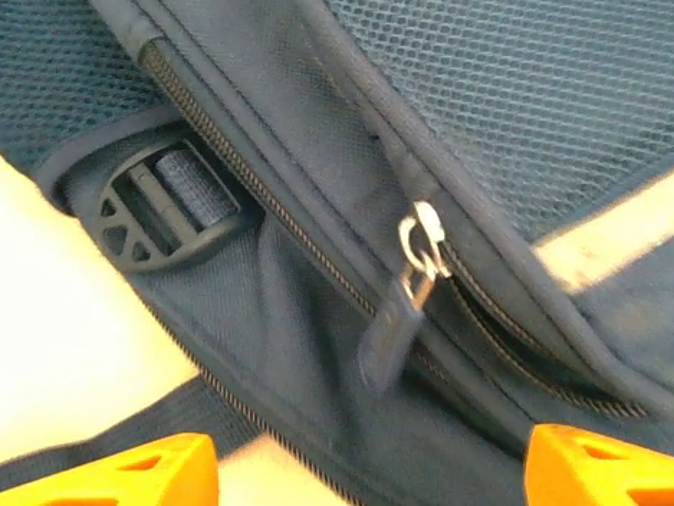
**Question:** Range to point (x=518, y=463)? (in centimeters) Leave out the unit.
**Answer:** 11.8

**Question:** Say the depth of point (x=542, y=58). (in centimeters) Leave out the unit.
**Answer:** 9.7

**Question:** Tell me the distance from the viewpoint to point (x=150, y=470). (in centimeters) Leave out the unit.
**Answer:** 7.8

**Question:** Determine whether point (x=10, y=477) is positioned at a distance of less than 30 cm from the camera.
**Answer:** yes

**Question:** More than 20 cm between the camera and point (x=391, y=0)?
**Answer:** no

